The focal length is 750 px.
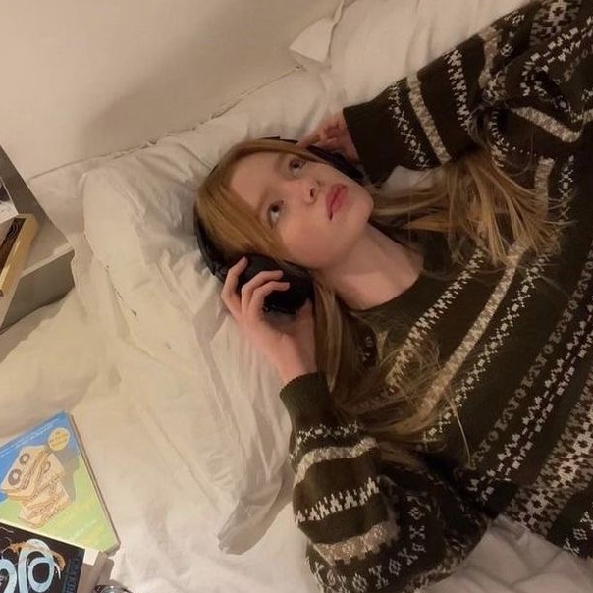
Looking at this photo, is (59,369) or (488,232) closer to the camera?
(488,232)

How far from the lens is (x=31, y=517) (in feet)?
3.87

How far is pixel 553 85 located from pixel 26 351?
0.95m

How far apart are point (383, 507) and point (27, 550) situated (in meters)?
0.55

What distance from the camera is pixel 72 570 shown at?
3.54 ft

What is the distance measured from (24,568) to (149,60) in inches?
30.6

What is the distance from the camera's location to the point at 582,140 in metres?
1.04

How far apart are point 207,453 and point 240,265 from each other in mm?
270

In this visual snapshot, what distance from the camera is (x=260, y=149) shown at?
1047 mm

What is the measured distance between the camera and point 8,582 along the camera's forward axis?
1.09 meters

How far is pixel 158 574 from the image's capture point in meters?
1.10

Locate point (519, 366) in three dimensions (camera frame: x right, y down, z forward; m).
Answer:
(0.29, 0.09, 0.99)

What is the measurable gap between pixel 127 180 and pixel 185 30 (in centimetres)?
24

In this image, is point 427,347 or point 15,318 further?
point 15,318

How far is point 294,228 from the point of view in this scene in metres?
0.98

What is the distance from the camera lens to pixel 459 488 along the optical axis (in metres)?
1.08

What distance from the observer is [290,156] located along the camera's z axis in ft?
3.42

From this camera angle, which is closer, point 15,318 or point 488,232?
point 488,232

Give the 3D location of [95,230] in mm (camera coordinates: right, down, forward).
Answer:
(-294, -97, 1087)

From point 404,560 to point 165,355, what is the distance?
1.44 ft

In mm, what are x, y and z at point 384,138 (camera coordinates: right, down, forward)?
(130, -233, 1116)
